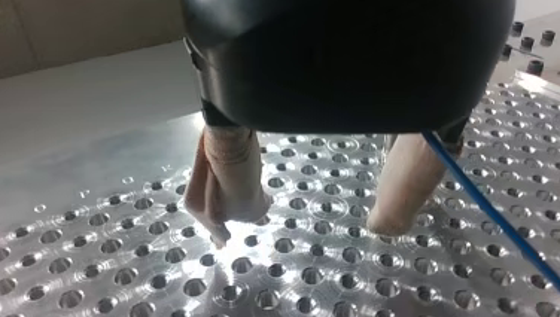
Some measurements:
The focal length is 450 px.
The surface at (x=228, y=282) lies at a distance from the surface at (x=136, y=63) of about 2295 mm.
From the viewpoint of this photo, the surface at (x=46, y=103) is 1939 mm away.
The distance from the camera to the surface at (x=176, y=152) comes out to 251 mm.
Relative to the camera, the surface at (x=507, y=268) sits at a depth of 172 mm.
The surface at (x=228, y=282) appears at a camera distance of 172 mm.
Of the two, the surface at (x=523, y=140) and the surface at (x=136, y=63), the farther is the surface at (x=136, y=63).
